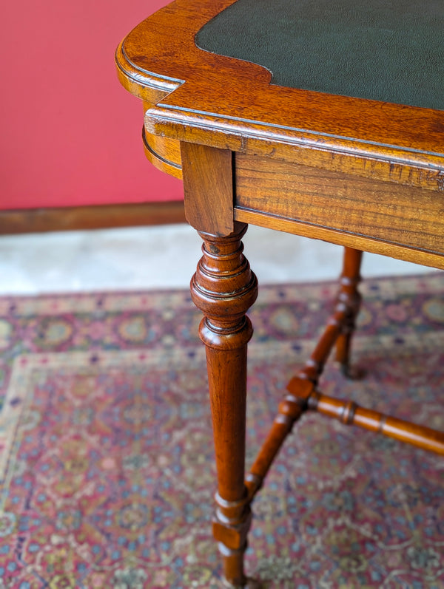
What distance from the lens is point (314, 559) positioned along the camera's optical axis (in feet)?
3.43

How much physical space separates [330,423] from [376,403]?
119 millimetres

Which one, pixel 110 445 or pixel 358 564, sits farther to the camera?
pixel 110 445

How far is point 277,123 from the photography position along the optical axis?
1.60 feet

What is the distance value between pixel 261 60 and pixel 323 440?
0.85m

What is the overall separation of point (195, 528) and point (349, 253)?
59cm

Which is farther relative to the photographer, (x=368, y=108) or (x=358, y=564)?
(x=358, y=564)

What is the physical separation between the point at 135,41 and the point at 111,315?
99 centimetres

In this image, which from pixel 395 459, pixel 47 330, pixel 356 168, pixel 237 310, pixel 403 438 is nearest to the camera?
pixel 356 168

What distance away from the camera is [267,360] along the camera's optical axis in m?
1.43

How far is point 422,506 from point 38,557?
696mm

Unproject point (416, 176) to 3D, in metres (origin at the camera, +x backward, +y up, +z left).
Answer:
(-0.45, 0.09, -0.15)

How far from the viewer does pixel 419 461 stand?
120 centimetres

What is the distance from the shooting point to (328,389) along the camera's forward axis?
136 centimetres

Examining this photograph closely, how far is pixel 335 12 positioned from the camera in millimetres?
735

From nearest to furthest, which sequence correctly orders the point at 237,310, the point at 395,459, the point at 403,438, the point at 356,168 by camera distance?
the point at 356,168 < the point at 237,310 < the point at 403,438 < the point at 395,459

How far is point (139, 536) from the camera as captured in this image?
1.08m

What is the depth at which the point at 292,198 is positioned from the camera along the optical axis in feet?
1.75

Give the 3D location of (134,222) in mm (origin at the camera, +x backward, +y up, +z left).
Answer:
(-1934, 232, 280)

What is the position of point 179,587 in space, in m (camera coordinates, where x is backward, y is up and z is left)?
(-1.01, -0.49, 0.07)

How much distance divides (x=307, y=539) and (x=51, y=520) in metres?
0.46

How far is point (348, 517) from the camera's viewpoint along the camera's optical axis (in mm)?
1106
